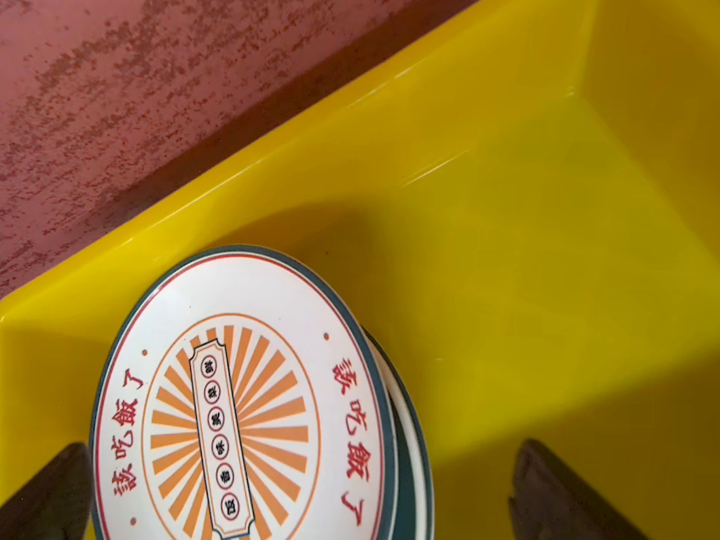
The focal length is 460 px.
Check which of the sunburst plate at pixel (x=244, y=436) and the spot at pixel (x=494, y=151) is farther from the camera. The spot at pixel (x=494, y=151)
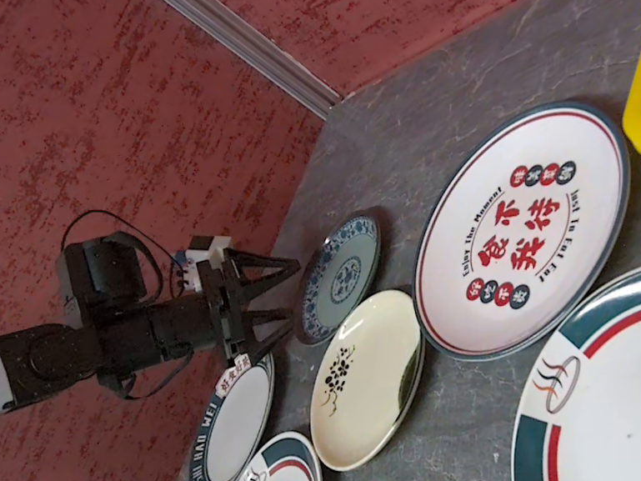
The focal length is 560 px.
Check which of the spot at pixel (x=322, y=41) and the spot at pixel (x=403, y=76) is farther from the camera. The spot at pixel (x=322, y=41)
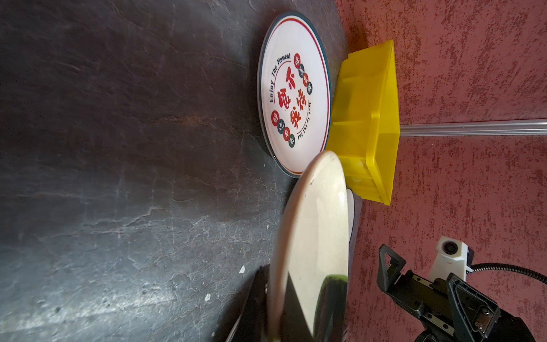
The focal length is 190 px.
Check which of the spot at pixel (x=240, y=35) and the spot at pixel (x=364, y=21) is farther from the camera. The spot at pixel (x=364, y=21)
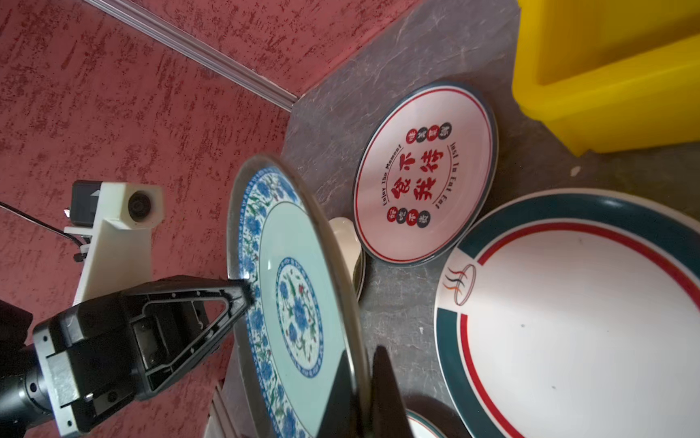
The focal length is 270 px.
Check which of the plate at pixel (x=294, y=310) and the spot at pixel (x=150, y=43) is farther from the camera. The spot at pixel (x=150, y=43)
